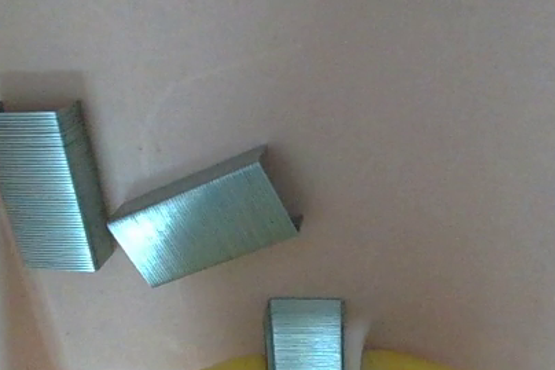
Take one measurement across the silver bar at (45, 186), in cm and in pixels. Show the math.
True size ≈ 1.4 cm
Edges: (3, 198), (96, 173)
Size in pixels = √((96 − 3)² + (198 − 173)²) = 96 px
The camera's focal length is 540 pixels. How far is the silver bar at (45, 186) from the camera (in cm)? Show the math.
Distance = focal length × true size ÷ size in pixels = 540 × 1.4 ÷ 96 = 7.9 cm
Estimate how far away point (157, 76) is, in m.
0.07
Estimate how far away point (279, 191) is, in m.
0.08
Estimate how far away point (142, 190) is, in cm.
8.0
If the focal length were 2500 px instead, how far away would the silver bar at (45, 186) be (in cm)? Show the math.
Distance = focal length × true size ÷ size in pixels = 2500 × 1.4 ÷ 96 = 36.5 cm
